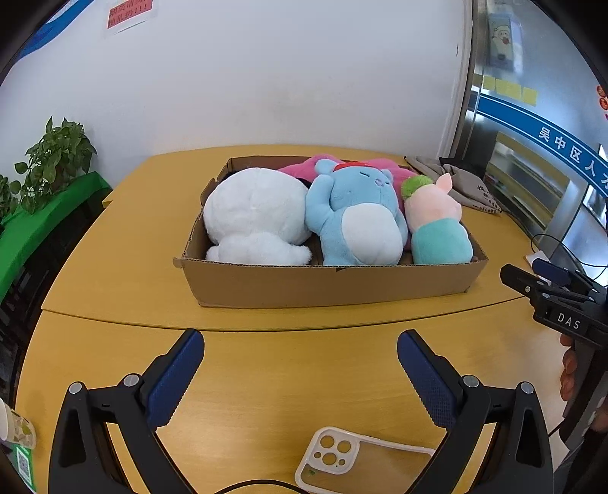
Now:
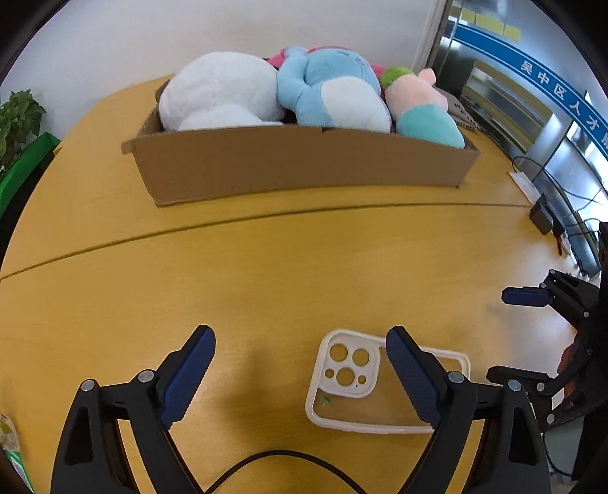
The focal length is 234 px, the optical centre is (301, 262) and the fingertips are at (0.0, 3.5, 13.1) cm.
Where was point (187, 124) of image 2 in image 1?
[228, 245]
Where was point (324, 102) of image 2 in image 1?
[343, 234]
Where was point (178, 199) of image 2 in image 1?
[216, 304]
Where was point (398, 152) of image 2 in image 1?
[405, 278]
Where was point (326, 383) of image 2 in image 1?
[313, 461]
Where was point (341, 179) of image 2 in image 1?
[354, 300]
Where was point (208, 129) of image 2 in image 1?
[243, 264]
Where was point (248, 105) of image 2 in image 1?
[279, 232]
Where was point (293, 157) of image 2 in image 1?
[312, 287]
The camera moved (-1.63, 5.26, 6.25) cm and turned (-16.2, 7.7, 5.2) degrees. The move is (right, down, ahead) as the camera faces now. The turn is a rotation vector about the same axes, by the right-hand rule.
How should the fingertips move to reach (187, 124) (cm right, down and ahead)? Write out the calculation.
In image 1: (228, 245)
Lens distortion: too large to triangulate
Depth ≈ 18.9 cm
Right of the camera ≈ -11.6 cm
Down from the camera ≈ -14.2 cm
From the fingertips = (right, down, depth) - fingertips = (-11.6, -14.2, 18.9) - (0.0, 3.5, 13.1) = (-11.6, -17.7, 5.8) cm
Between the fingers? no
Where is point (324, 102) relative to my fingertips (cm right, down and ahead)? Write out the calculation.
In image 1: (343, 234)
Lens distortion: too large to triangulate
Depth ≈ 20.5 cm
Right of the camera ≈ 2.5 cm
Down from the camera ≈ -16.9 cm
From the fingertips = (right, down, depth) - fingertips = (2.5, -16.9, 20.5) - (0.0, 3.5, 13.1) = (2.5, -20.4, 7.4) cm
Between the fingers? no
